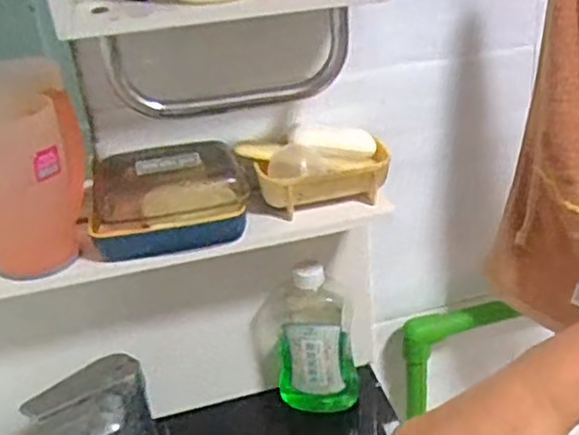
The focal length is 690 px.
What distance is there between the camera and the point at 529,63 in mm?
678

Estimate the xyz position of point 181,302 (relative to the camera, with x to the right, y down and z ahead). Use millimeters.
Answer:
(-113, 89, 729)

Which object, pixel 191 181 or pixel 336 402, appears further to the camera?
pixel 336 402

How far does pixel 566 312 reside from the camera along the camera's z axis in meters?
0.699

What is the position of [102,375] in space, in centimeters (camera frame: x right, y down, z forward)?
(-16.9, 14.3, 62.9)

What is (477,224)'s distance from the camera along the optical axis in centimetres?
76.1

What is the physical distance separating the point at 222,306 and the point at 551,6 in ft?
1.431

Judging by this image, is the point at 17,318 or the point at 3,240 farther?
the point at 17,318

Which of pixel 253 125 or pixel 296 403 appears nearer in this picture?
pixel 253 125

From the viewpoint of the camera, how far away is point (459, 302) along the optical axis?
80.1 centimetres

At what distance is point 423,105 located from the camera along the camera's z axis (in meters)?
0.690

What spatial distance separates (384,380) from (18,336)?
0.396 metres

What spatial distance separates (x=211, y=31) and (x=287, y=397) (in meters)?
0.412

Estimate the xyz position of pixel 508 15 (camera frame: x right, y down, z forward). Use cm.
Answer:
(20.9, -19.2, 65.0)

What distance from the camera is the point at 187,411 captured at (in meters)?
0.776

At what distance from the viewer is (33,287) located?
57.7cm

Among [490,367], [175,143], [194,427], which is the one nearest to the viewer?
[175,143]

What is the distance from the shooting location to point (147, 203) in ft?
1.895

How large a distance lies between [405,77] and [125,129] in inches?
10.70

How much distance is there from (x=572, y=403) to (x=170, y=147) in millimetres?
418

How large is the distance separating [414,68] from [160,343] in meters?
0.395

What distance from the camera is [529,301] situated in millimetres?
707

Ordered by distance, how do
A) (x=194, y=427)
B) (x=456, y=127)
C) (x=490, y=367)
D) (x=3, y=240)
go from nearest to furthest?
(x=3, y=240), (x=456, y=127), (x=194, y=427), (x=490, y=367)
